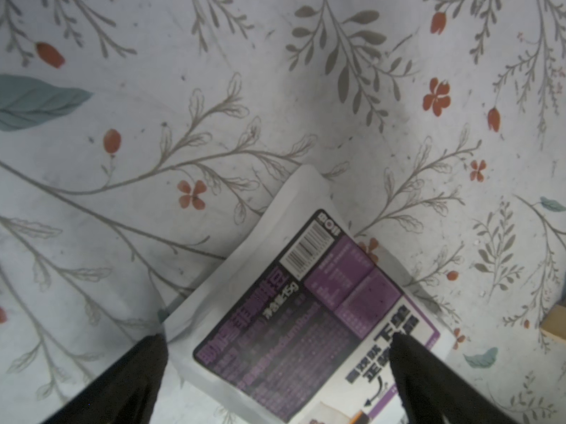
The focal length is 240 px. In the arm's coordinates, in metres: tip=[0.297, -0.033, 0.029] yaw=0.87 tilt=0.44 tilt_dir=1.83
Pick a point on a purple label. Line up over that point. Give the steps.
Purple label: pixel (347, 264)
Spot straight below the gripper: (274, 345)
Offset right in the picture ≈ 0.030 m
Offset up in the picture ≈ 0.029 m
Picture right, in the arm's axes = (cos(yaw), sin(yaw)) = (cos(0.87), sin(0.87)) = (0.645, 0.764)
Picture up, in the arm's axes = (-sin(yaw), cos(yaw)) = (-0.764, 0.645)
Move = offset right × picture right + offset up × picture up = 0.030 × (0.645, 0.764) + 0.029 × (-0.764, 0.645) = (-0.003, 0.042) m
Goal = tip + move = (0.297, -0.033) + (-0.003, 0.042) = (0.294, 0.009) m
Distance to move = √((-0.003)² + 0.042²) = 0.042 m
Lined up already (within 0.02 m)? 0.042 ≥ 0.02, so no
